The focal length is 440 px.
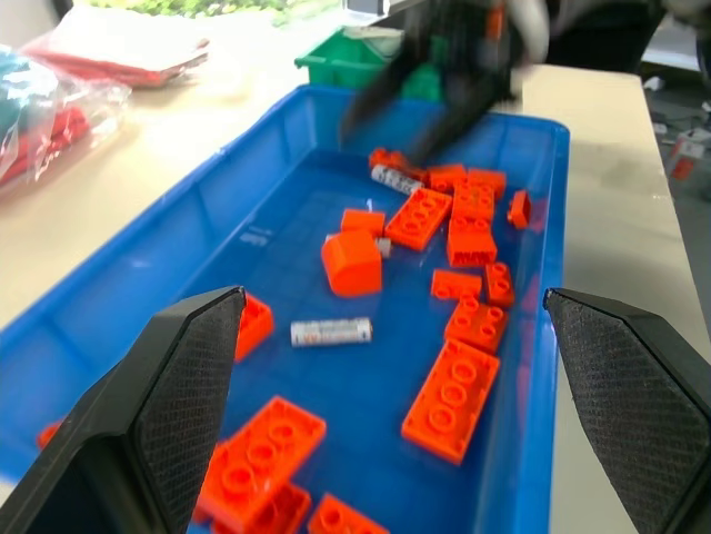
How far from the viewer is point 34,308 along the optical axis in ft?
0.654

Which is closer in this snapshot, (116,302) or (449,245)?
(116,302)

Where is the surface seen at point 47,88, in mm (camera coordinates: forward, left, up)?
(408, 293, 172)

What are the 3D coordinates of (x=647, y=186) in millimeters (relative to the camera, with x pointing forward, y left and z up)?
(383, -260, 74)

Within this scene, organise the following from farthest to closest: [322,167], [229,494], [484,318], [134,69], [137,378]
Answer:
[134,69] → [322,167] → [484,318] → [229,494] → [137,378]

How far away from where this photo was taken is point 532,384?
163 millimetres

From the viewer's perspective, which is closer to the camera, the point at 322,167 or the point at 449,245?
the point at 449,245

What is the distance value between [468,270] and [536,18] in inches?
5.77

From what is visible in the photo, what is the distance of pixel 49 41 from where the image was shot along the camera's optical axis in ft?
1.876

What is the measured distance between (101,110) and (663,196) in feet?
1.842

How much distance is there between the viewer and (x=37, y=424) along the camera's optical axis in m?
0.202

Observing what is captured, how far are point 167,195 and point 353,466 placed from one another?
0.190m

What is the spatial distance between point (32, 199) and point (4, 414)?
0.858 feet

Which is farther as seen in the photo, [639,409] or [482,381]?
[482,381]

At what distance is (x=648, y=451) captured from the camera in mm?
67

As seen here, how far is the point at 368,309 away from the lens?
0.274 meters

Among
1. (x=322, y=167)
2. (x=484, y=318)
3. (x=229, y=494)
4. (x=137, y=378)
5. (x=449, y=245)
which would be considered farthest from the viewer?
(x=322, y=167)

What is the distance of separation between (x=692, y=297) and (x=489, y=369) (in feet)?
0.557

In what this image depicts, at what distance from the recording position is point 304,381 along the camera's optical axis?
9.36 inches

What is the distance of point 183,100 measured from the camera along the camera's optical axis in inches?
20.57

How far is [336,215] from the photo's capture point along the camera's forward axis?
0.341 metres

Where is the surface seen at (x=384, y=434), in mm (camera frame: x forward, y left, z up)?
(214, -15, -81)

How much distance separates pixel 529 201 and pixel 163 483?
320mm
